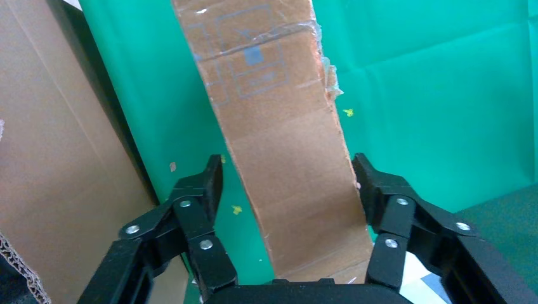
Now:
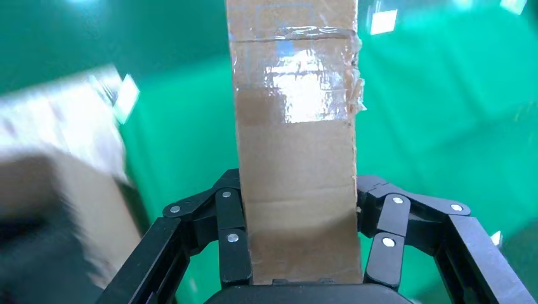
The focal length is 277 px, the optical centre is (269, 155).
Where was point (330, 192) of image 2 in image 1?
moved
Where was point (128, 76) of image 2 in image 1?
out of view
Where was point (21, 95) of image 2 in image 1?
out of view
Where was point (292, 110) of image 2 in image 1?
moved
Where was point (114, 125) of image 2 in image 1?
out of view
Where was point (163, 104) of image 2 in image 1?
out of view
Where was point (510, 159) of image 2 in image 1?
out of view
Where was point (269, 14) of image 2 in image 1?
moved
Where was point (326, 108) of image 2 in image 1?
moved
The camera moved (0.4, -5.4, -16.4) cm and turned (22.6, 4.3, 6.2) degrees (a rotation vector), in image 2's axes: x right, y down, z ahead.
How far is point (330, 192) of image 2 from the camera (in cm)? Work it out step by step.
In image 1: it moved, so can't triangulate
Estimated depth ≈ 11.6 cm
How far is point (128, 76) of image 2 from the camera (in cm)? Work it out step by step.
In image 1: out of view, so can't triangulate
Estimated depth ≈ 47.3 cm
